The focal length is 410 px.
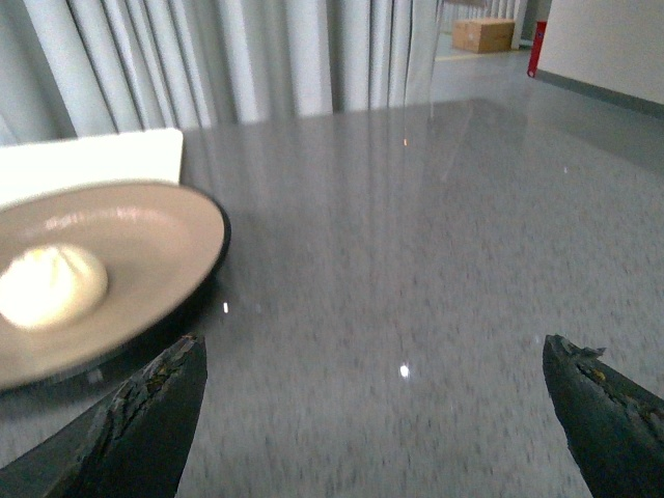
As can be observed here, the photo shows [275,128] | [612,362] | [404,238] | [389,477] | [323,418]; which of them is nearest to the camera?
[389,477]

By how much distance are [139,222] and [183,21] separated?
37.5 centimetres

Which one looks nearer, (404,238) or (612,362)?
(612,362)

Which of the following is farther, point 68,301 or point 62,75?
point 62,75

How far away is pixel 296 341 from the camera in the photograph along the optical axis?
0.263 metres

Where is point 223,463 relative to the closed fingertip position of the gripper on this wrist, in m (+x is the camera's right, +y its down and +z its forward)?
(-0.060, 0.079, 0.098)

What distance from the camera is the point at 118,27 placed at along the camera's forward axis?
1.809ft

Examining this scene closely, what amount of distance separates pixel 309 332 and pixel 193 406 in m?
0.179

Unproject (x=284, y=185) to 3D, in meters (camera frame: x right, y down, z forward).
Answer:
(-0.053, -0.077, 0.463)

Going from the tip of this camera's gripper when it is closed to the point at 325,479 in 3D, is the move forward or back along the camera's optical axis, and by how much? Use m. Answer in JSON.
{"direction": "forward", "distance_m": 0.090}

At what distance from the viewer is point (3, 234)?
12.29 inches

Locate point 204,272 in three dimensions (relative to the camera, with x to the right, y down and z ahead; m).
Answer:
(-0.077, 0.011, 0.250)

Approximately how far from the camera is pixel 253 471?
7.66 inches

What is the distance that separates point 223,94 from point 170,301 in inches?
20.16

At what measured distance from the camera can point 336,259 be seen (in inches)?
13.30

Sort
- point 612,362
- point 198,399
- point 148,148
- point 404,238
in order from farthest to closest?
point 148,148, point 404,238, point 612,362, point 198,399

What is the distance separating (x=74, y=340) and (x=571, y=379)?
0.250m

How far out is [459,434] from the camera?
206 millimetres

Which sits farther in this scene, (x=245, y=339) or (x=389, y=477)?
(x=245, y=339)

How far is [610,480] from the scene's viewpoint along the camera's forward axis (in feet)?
0.259

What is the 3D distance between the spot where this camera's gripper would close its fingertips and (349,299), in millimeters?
196

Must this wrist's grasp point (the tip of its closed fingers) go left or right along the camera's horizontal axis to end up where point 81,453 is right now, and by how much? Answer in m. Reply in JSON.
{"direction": "left", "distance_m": 0.046}

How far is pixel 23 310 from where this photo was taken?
237 mm

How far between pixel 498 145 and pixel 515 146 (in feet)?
0.068

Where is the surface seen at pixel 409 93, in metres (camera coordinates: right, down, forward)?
(0.132, -0.275, 0.708)

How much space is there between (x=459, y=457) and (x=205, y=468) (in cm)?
12.2

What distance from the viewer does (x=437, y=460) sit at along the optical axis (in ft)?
0.642
